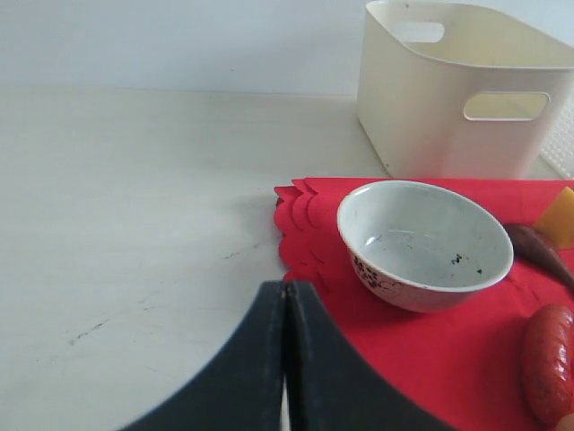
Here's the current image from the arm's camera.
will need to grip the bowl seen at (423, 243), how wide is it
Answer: 11.3 centimeters
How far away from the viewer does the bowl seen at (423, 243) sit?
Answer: 37.2 centimeters
